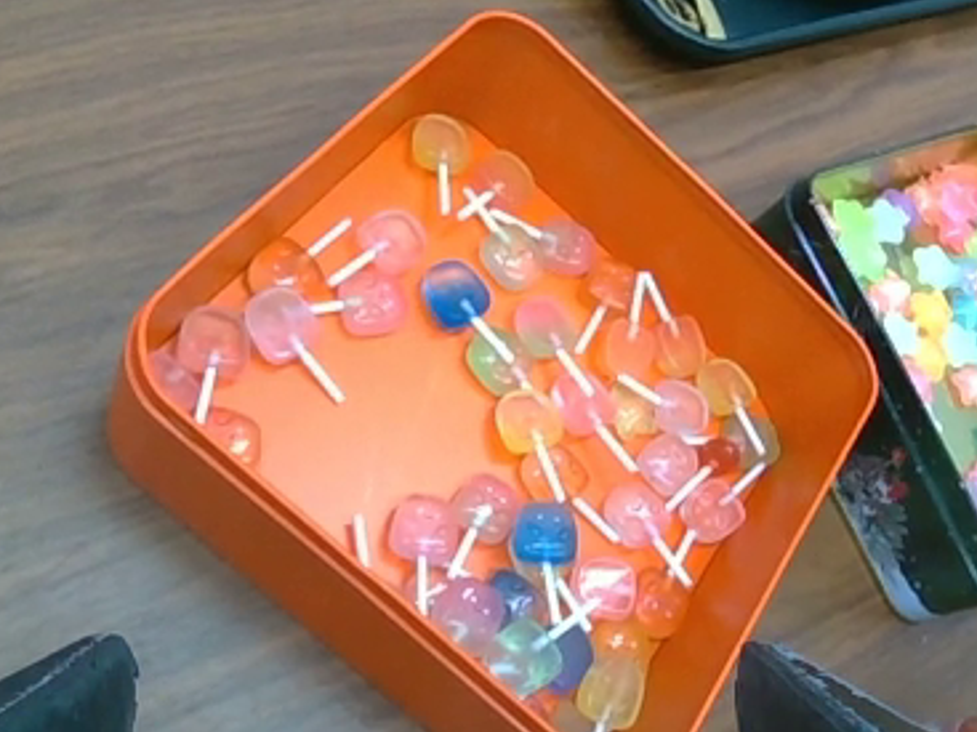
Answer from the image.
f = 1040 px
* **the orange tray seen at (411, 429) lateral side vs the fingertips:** left
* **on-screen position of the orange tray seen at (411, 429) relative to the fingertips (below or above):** above
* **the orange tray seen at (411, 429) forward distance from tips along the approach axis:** 16 cm
